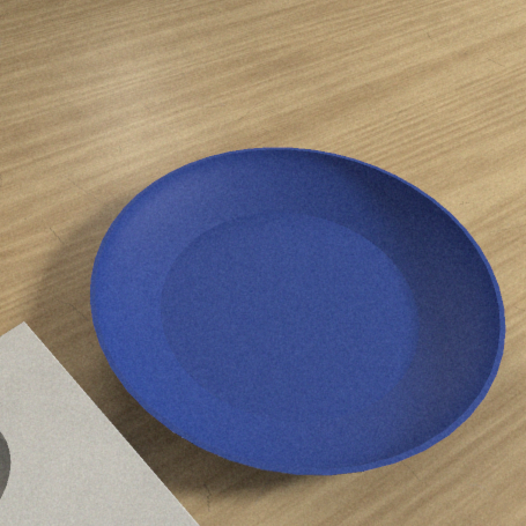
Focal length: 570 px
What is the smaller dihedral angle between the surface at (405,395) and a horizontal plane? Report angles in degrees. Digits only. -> 26
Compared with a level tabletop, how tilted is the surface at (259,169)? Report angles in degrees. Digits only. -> 42
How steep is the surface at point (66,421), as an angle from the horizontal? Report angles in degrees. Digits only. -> 0
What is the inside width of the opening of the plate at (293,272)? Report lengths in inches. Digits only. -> 6.6
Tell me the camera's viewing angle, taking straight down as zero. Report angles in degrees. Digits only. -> 41
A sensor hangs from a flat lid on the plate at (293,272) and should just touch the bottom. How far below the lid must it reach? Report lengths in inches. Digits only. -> 0.8
